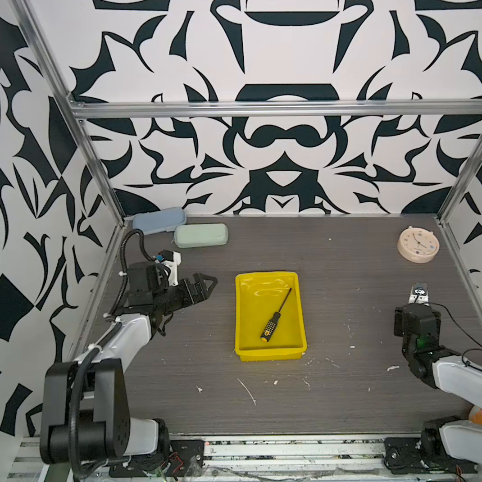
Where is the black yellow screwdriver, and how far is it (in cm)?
(269, 327), 93.0 cm
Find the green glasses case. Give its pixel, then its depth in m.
(186, 237), 1.145 m
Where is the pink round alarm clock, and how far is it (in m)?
(417, 245), 1.122 m
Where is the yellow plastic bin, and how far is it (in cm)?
(271, 324), 93.3 cm
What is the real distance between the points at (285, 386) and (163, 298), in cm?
37.6
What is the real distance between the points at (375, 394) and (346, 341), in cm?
15.0
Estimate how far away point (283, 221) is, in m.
1.253
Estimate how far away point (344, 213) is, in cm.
128.1
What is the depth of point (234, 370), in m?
0.893
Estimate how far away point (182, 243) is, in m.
1.136
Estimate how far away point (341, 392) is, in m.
0.857
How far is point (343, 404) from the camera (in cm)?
83.4
